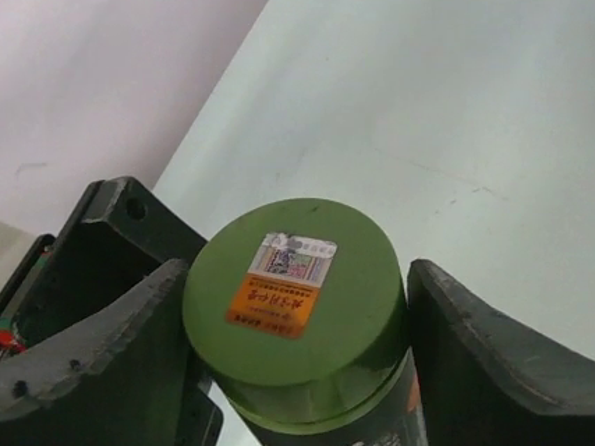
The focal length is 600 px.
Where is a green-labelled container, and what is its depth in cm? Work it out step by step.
Pixel: (296, 314)
Opposite edges: (214, 374), (408, 345)
Apparent size = sqrt((408 - 214)**2 + (374 - 345)**2) = 196 px
True size ~ 4.1 cm
Depth = focal length * true size / apparent size = 600 * 4.1 / 196 = 12.6 cm
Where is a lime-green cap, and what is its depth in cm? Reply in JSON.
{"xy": [300, 372], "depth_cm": 11.5}
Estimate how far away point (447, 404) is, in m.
0.109
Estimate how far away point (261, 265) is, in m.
0.132
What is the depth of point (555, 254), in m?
0.401
